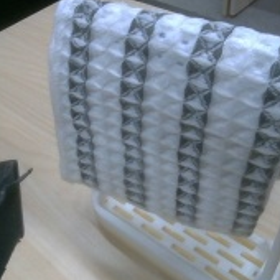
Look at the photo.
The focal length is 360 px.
the spot at pixel (190,2) z-depth ... 1926 mm.
camera range to the spot at pixel (216,30) ... 159 mm.
the spot at pixel (74,274) depth from viewpoint ... 290 mm.
camera distance difference the spot at pixel (99,178) vs the cloth at (187,114) ... 69 mm.
the spot at pixel (239,13) observed depth ... 1784 mm.
